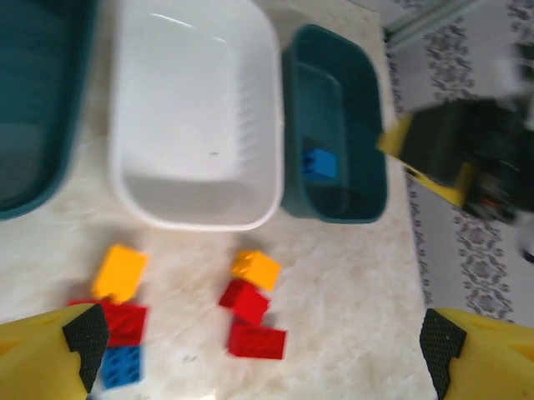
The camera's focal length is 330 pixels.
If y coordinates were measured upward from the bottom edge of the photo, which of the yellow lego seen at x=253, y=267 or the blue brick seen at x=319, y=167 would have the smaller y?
the yellow lego
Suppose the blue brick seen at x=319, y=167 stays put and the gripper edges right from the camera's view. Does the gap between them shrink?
yes
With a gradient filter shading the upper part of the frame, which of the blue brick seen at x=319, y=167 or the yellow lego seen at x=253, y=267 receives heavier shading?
the blue brick
